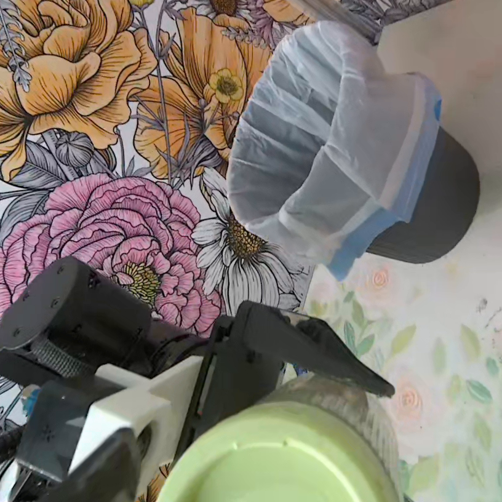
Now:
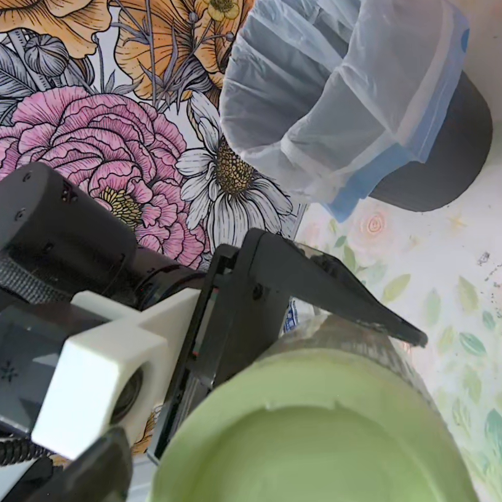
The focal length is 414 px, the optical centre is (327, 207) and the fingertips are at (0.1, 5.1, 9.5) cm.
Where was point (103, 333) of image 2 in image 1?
[120, 399]
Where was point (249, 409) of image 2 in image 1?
[222, 451]
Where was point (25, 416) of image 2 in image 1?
[59, 468]
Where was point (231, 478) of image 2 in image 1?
out of view
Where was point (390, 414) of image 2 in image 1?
[328, 449]
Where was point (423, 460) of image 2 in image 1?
[350, 483]
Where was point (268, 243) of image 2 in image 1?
[257, 314]
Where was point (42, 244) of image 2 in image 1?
[73, 326]
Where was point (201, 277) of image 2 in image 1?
[204, 344]
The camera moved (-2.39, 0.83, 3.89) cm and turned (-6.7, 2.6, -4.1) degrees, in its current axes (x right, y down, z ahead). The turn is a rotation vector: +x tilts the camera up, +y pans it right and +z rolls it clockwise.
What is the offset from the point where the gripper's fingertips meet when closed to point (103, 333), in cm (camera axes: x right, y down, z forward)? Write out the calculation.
In image 1: (120, 399)
Lens distortion: small
With the camera's turn undone = (120, 399) rotated by (6.7, -2.6, 4.1) degrees = (94, 331)
Parallax in x = 94 - 103 = -9 px, too small to triangulate
Estimated depth ≈ 13.3 cm
Right of the camera ≈ -7.2 cm
Down from the camera ≈ 3.8 cm
Offset = (right, down, depth) - fingertips = (-7.2, 3.8, 13.3) - (0.1, 5.1, 9.5) = (-7.3, -1.3, 3.8) cm
Between the fingers? no
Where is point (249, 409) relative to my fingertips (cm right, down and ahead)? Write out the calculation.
In image 1: (222, 451)
Lens distortion: small
With the camera's turn undone = (222, 451) rotated by (6.7, -2.6, 4.1) degrees = (194, 384)
Parallax in x = 194 - 249 = -55 px
Pixels from centre = 194 - 327 = -133 px
Depth = (focal length * move right - pixels from centre * move ahead) / parallax = (414 * (-2.39) - (-133) * 3.89) / (-55) = (-989.46 - (-517.37)) / (-55) = -472.09 / (-55) = 8.6 cm
Right of the camera ≈ -1.6 cm
Down from the camera ≈ 3.9 cm
Offset = (right, down, depth) - fingertips = (-1.6, 3.9, 8.6) - (0.1, 5.1, 9.5) = (-1.7, -1.2, -0.9) cm
Between the fingers? maybe
